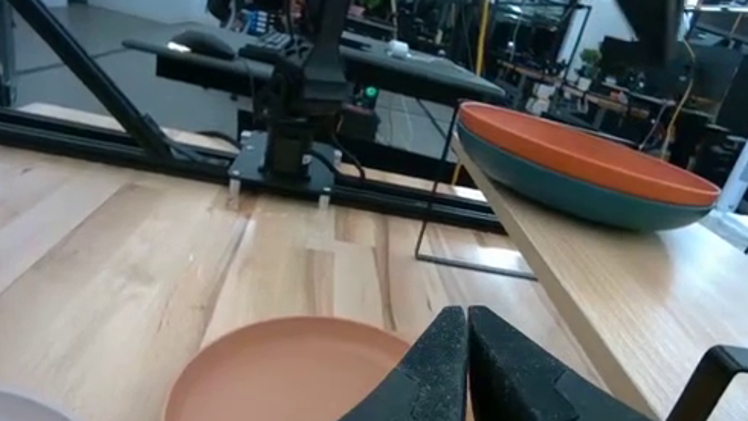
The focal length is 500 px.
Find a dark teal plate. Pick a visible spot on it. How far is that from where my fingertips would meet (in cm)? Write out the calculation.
Where the fingertips would meet: at (472, 324), depth ≈ 10.9 cm
Dark teal plate: at (609, 203), depth ≈ 32.0 cm
Ahead = object depth - fingertip depth = 32.0 - 10.9 = 21.1 cm
Right of the fingertips ≈ 11.0 cm
Down from the fingertips ≈ -4.2 cm
Total distance = sqrt(ahead^2 + right^2 + down^2) = sqrt(21.1^2 + 11.0^2 + (-4.2)^2) = 24.2 cm
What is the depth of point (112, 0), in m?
4.51
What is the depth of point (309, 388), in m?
0.33
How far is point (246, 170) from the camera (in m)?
0.59
